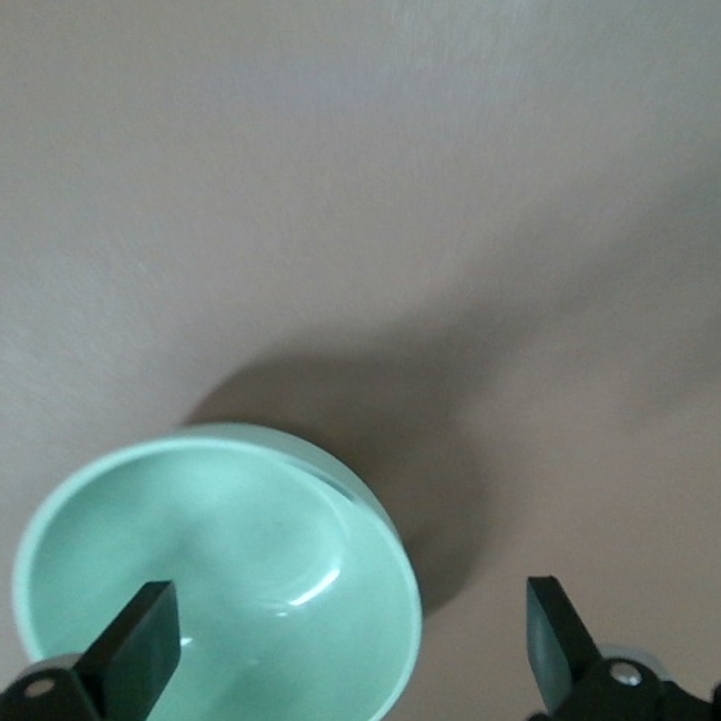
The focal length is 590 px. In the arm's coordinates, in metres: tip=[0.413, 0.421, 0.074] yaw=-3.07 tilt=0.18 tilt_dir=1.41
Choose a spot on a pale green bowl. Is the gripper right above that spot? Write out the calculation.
Pale green bowl: at (283, 554)
Going straight down, the gripper lands at: (372, 464)
Gap right in the picture ≈ -0.036 m
Gap up in the picture ≈ -0.035 m
Picture right, in the arm's axes = (cos(yaw), sin(yaw)) = (cos(-3.07), sin(-3.07)) = (-0.997, -0.072)
Picture up, in the arm's axes = (-sin(yaw), cos(yaw)) = (0.072, -0.997)
Move = gap right × picture right + gap up × picture up = -0.036 × (-0.997, -0.072) + (-0.035) × (0.072, -0.997) = (0.033, 0.037) m
Target = tip + move = (0.413, 0.421) + (0.033, 0.037) = (0.446, 0.458) m
Distance to move = √(0.033² + 0.037²) = 0.050 m
Lined up (within 0.02 m)? 0.050 ≥ 0.02, so no
